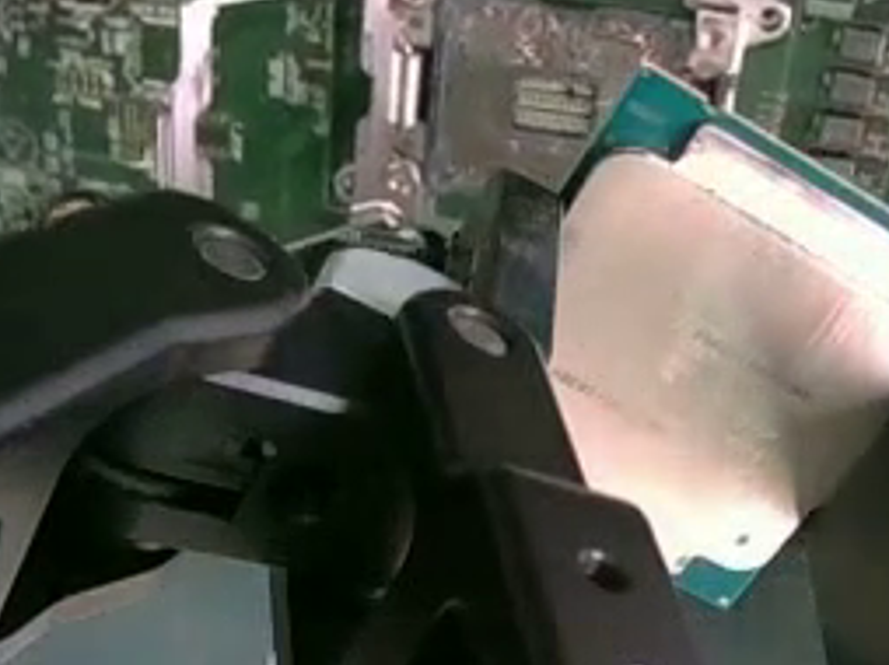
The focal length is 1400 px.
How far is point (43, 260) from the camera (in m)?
0.093
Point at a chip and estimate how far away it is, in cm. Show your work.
Location: (743, 341)
Edges: (556, 248), (867, 450)
Size in the image = sqrt((867 - 556)^2 + (450 - 248)^2) = 371 px
Physical size ≈ 4.1 cm
Depth = focal length * physical size / size in the image = 1400 * 4.1 / 371 = 15.5 cm
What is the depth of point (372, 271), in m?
0.123
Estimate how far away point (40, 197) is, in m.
0.350
